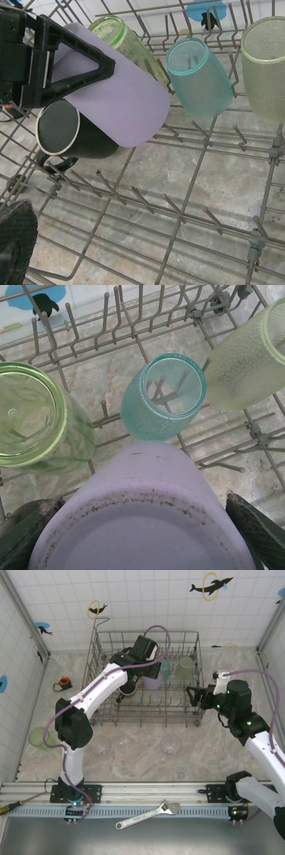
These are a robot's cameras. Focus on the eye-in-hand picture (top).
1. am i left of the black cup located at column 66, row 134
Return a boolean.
False
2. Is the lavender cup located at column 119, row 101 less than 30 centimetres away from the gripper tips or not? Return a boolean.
True
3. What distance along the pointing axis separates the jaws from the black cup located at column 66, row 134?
Still 24.5 centimetres.
